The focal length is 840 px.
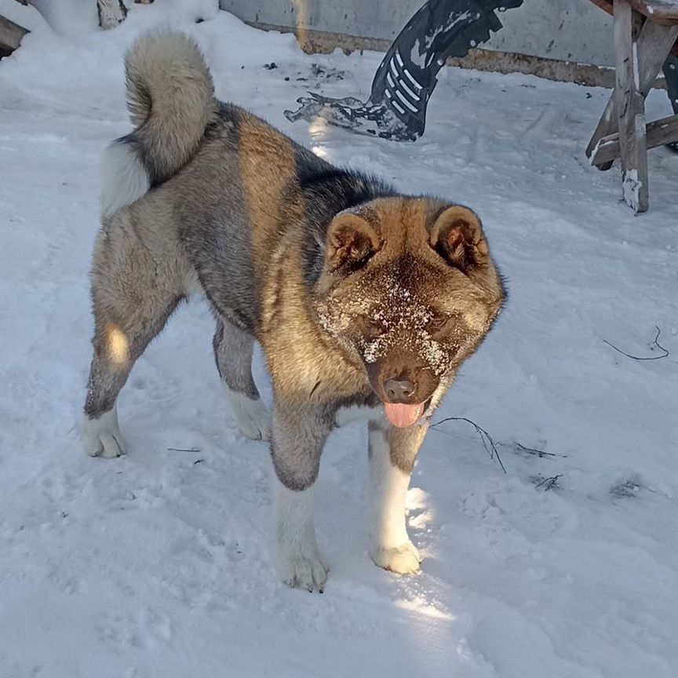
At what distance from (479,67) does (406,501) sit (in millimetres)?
6197

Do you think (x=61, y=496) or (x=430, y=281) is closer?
(x=430, y=281)

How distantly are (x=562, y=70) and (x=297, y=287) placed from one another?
6.42 m

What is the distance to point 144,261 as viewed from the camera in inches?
122

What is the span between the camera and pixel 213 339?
3682mm

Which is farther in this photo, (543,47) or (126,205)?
(543,47)

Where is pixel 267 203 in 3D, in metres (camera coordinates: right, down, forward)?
(-0.25, -0.48, 2.95)

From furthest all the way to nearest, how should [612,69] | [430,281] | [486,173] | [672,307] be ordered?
[612,69]
[486,173]
[672,307]
[430,281]

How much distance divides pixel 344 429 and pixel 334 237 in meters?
1.51

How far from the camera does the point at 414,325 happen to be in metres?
2.18

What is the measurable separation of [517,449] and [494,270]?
129 cm

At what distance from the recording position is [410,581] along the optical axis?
2785 millimetres

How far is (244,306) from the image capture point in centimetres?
299

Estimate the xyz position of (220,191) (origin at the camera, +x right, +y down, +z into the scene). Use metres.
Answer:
(-0.43, -0.53, 3.04)

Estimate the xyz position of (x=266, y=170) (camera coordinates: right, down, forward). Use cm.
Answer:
(-26, -61, 303)

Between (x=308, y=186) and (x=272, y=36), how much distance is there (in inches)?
231

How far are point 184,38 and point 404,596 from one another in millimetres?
2172

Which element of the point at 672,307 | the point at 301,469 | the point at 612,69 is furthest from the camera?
the point at 612,69

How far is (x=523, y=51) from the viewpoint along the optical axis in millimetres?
8156

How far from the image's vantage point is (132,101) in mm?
3193

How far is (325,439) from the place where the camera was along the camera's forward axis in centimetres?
273

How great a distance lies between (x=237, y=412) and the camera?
3547 mm

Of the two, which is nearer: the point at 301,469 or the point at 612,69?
the point at 301,469
